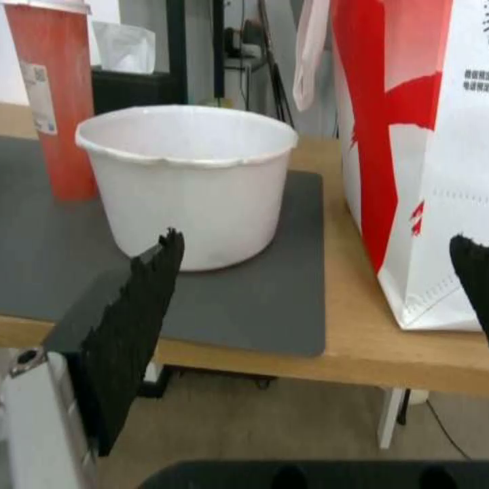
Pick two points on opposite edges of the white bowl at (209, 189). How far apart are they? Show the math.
True size ≈ 18.2 cm
Edges: (96, 177), (281, 198)
Size in pixels = √((281 − 96)² + (198 − 177)²) = 186 px
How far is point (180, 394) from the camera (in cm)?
123.7
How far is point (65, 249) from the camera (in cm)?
34.9
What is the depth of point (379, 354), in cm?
27.9
